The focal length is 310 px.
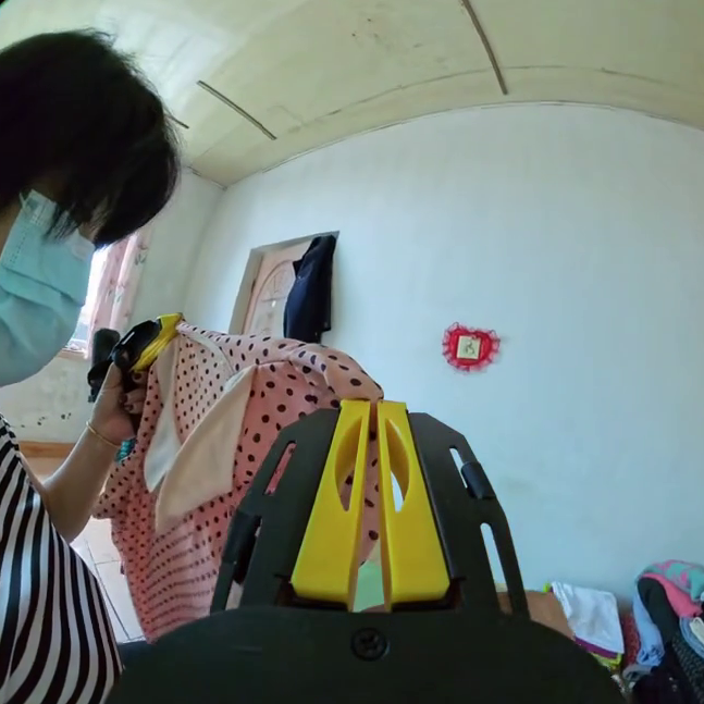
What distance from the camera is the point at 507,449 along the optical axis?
1781 millimetres

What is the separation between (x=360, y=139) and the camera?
10.978 feet

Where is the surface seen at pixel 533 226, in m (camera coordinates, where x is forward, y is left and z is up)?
(2.020, -1.343, 1.006)

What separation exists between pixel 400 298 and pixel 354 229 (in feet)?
3.330

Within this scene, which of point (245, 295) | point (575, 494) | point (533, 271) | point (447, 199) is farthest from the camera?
point (245, 295)

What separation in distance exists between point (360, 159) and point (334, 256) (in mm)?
1286

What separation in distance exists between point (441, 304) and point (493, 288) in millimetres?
417

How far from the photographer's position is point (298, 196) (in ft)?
12.100

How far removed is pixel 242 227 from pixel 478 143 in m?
3.258

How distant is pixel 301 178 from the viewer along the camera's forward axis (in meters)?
3.753

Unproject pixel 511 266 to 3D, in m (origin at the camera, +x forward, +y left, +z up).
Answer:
(2.063, -1.158, 0.673)

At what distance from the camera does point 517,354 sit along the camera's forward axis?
6.266ft

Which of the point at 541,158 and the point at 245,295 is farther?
the point at 245,295

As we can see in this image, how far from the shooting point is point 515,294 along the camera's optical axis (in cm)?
200.9

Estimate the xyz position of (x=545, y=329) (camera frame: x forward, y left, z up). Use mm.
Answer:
(1839, -1300, 201)

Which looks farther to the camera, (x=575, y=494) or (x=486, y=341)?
(x=486, y=341)

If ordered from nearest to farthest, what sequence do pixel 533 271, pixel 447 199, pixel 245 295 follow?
pixel 533 271, pixel 447 199, pixel 245 295

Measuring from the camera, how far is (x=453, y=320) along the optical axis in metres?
2.240

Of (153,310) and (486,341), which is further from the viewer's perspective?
(153,310)

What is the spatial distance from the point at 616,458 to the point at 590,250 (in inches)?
56.44

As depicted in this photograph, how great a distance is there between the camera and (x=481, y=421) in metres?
1.931

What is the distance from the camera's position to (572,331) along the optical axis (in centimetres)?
172.9

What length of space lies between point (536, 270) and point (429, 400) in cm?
125.2
